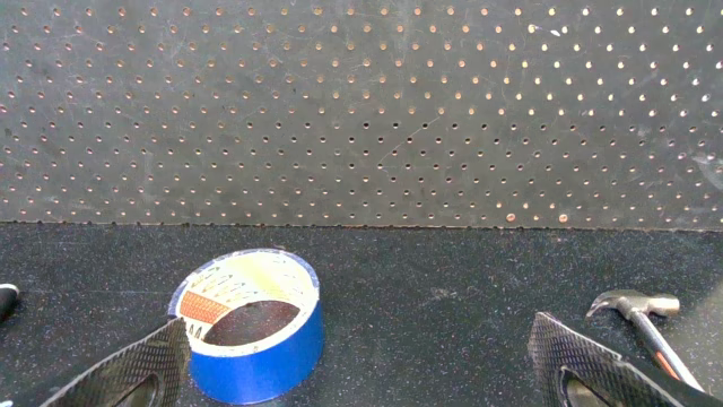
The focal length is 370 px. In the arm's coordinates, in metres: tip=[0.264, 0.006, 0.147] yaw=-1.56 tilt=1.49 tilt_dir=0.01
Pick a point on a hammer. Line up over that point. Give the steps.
Hammer: pixel (644, 322)
Where the gripper would land: below the image
Gap right in the image ≈ 0.192 m
Gap up in the image ≈ 0.106 m
Image right, in the arm's axes = (cos(yaw), sin(yaw)) = (cos(-1.56), sin(-1.56)) = (0.011, -1.000)
Image up, in the arm's axes = (-sin(yaw), cos(yaw)) = (1.000, 0.011)
Move = gap right * image right + gap up * image up = 0.192 * (0.011, -1.000) + 0.106 * (1.000, 0.011) = (0.108, -0.191) m
Goal = tip + move = (0.264, 0.006) + (0.108, -0.191) = (0.372, -0.185) m
Distance to move = sqrt(0.108^2 + (-0.191)^2) = 0.219 m
Lined up before the move (within 0.02 m)? 0.219 >= 0.02, so no
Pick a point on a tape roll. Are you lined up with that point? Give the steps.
Tape roll: pixel (251, 322)
Where the gripper would land: below the image
Gap right in the image ≈ -0.084 m
Gap up in the image ≈ 0.115 m
Image right, in the arm's axes = (cos(yaw), sin(yaw)) = (cos(-1.56), sin(-1.56)) = (0.011, -1.000)
Image up, in the arm's axes = (-sin(yaw), cos(yaw)) = (1.000, 0.011)
Move = gap right * image right + gap up * image up = -0.084 * (0.011, -1.000) + 0.115 * (1.000, 0.011) = (0.114, 0.085) m
Goal = tip + move = (0.264, 0.006) + (0.114, 0.085) = (0.378, 0.091) m
Distance to move = sqrt(0.114^2 + 0.085^2) = 0.142 m
Lined up (within 0.02 m)? 0.142 >= 0.02, so no
